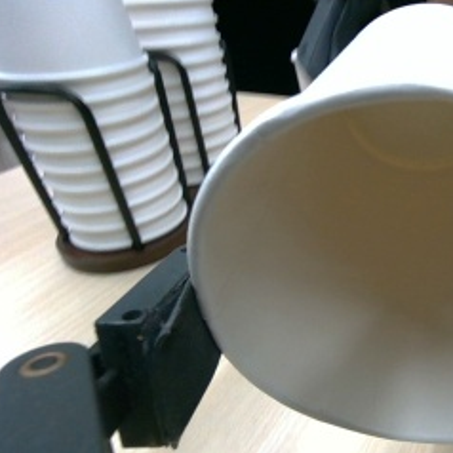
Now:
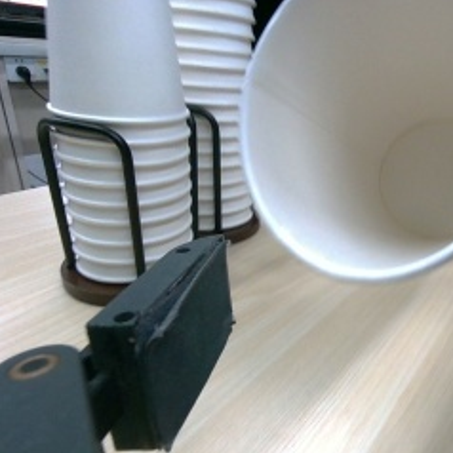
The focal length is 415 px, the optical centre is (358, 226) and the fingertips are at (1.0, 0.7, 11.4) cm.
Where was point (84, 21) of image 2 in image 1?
out of view
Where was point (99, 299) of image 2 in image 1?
[99, 267]
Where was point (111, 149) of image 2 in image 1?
[70, 110]
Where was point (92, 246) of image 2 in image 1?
[78, 216]
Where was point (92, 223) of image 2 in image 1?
[71, 192]
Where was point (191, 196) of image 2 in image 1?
[171, 149]
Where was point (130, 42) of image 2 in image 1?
out of view
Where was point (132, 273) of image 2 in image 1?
[125, 237]
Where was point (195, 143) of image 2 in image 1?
[163, 91]
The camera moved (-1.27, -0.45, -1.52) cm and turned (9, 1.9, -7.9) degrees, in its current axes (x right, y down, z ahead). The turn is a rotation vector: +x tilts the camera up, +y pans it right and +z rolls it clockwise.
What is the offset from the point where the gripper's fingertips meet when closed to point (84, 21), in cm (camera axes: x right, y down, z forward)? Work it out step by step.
Same point in image 1: out of view, so can't triangulate
Estimated depth ≈ 24.1 cm
Right of the camera ≈ -16.1 cm
Down from the camera ≈ -12.0 cm
Offset = (right, down, depth) − fingertips = (-16.1, -12.0, 24.1) − (1.0, 0.7, 11.4) = (-17.1, -12.7, 12.7) cm
Between the fingers? no
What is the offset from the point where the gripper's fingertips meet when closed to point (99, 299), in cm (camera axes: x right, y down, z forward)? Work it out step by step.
Same point in image 1: (99, 267)
Lens distortion: small
Without the rotation = (99, 267) rotated by (-9, -1.9, 7.9) degrees = (66, 297)
Parallax in x = 66 − 99 = -33 px
Pixels from centre = 66 − 358 = -292 px
Depth = (focal length × move right − pixels from centre × move ahead) / parallax = (415 × (-1.27) − (-292) × (-1.52)) / (-33) = (-527.05 − 443.84) / (-33) = -970.89 / (-33) = 29.4 cm
Right of the camera ≈ -18.5 cm
Down from the camera ≈ 5.3 cm
Offset = (right, down, depth) − fingertips = (-18.5, 5.3, 29.4) − (1.0, 0.7, 11.4) = (-19.5, 4.6, 18.0) cm
Between the fingers? no
